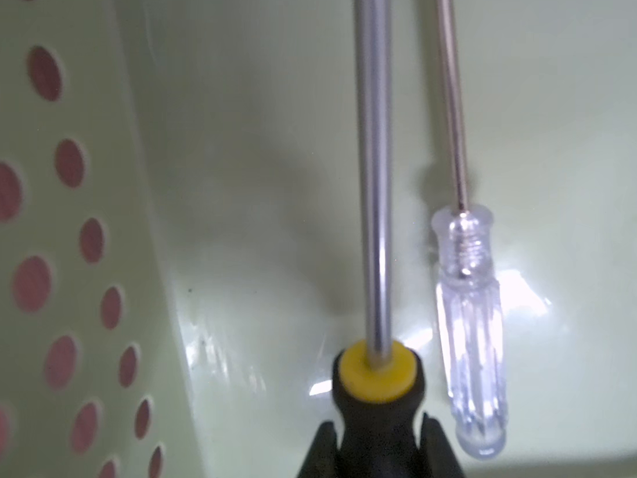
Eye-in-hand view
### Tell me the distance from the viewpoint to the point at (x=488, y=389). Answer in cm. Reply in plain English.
The point at (x=488, y=389) has a depth from the camera of 11.8 cm.

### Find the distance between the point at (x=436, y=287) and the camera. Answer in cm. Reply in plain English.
Seen from the camera, the point at (x=436, y=287) lies at a depth of 11.7 cm.

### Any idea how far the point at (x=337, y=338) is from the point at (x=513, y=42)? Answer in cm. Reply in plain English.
The direct distance between the point at (x=337, y=338) and the point at (x=513, y=42) works out to 9.6 cm.

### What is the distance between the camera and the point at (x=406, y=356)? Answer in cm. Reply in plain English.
Measured from the camera, the point at (x=406, y=356) is 8.1 cm away.

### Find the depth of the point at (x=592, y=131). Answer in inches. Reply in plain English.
The point at (x=592, y=131) has a depth from the camera of 3.8 in.

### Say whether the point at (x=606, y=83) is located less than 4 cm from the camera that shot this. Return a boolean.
False

